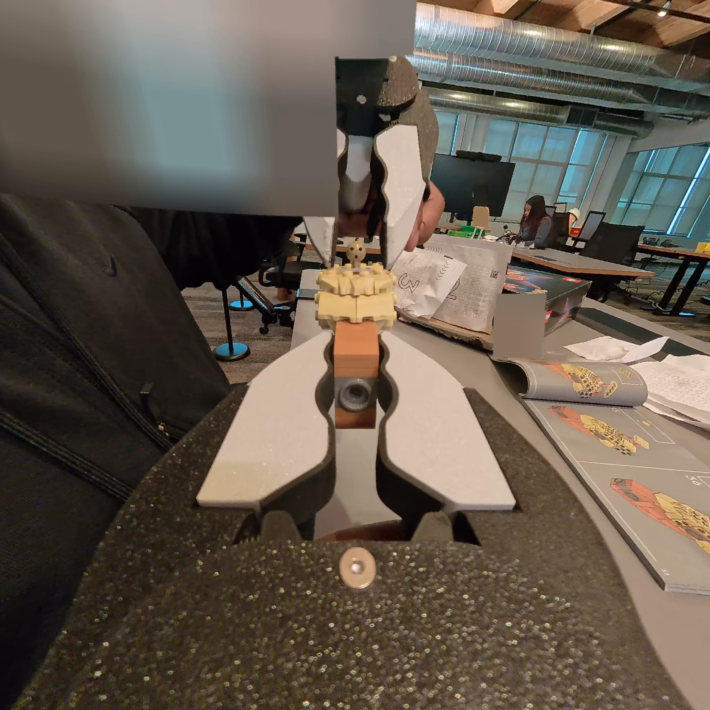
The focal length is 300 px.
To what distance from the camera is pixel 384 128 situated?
194 millimetres

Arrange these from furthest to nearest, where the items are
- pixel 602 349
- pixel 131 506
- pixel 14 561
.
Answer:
pixel 602 349 → pixel 14 561 → pixel 131 506

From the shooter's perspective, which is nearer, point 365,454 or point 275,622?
point 275,622

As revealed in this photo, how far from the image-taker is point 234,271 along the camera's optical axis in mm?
373

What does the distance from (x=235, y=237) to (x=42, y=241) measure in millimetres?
195

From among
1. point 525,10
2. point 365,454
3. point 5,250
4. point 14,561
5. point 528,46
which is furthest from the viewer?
point 525,10

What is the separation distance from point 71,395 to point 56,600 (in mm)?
76

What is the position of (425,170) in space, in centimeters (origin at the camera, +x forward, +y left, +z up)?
(18.1, -4.2, 10.9)

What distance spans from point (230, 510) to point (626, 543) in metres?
0.264

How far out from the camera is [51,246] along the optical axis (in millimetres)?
165

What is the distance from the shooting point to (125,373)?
6.69 inches

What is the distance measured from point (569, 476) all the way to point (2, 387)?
1.132ft

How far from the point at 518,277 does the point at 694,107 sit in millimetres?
7486

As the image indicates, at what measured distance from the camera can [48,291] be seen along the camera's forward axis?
15.2cm

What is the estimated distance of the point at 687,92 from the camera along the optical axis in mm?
4691

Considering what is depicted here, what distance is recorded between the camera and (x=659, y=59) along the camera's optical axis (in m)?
4.050

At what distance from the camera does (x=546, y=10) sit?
4059 mm

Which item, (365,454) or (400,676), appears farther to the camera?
(365,454)

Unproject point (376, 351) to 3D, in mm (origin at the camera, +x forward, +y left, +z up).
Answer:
(110, -8, 1)

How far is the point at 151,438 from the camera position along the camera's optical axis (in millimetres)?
164

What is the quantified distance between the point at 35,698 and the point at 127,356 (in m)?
0.169

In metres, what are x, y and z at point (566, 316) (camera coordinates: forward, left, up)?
(0.566, -0.395, 0.072)
